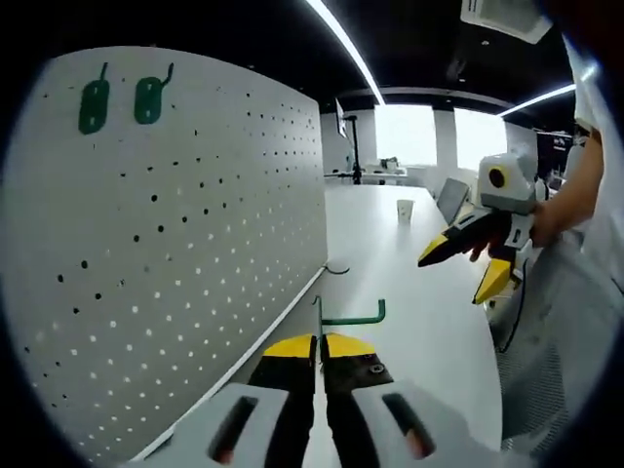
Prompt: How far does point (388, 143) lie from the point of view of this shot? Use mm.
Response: 4568 millimetres

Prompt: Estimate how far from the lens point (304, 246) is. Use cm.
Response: 38.0 centimetres

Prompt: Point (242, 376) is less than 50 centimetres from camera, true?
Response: Yes

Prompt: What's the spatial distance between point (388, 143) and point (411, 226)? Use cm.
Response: 474.5 centimetres

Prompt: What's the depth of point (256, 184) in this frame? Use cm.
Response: 24.3 centimetres

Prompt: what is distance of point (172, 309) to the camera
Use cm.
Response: 14.7 centimetres

